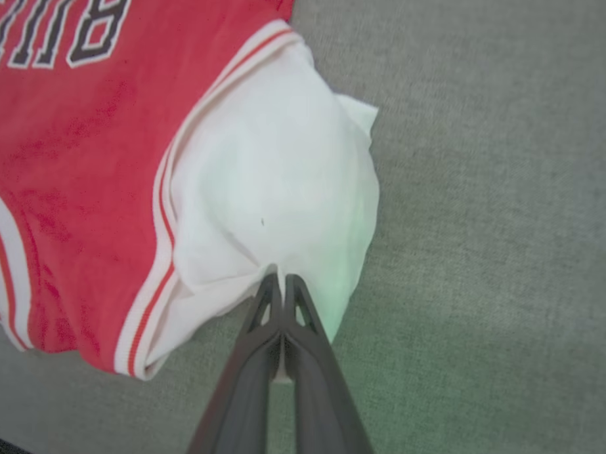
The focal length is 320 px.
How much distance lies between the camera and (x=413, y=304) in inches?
5.23

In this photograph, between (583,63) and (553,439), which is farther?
(583,63)

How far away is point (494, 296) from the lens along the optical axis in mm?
132

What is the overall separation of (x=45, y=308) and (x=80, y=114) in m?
0.09

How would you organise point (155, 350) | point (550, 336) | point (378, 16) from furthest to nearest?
point (378, 16), point (550, 336), point (155, 350)

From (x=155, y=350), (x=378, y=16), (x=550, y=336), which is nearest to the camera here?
(x=155, y=350)

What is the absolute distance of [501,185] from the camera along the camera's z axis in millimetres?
139

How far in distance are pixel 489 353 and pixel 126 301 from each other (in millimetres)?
141

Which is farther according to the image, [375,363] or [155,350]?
[375,363]

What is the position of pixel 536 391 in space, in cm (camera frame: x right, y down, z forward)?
(8.9, 6.3, 12.7)

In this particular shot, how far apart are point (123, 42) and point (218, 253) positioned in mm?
121

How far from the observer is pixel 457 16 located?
15.5cm

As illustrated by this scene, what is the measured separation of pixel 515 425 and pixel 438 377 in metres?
0.03

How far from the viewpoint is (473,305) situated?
0.13 meters

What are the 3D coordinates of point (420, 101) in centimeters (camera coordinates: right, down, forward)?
(5.1, -5.5, 14.6)

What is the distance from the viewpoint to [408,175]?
0.14m

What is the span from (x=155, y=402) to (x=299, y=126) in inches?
4.98

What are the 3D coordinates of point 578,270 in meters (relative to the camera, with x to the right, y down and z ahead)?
(0.108, 0.017, 0.133)

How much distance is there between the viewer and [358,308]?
13.3cm

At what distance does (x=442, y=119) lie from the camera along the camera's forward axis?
144 millimetres

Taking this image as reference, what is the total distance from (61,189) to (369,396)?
0.514 ft

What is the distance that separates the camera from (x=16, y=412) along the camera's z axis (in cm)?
13.2
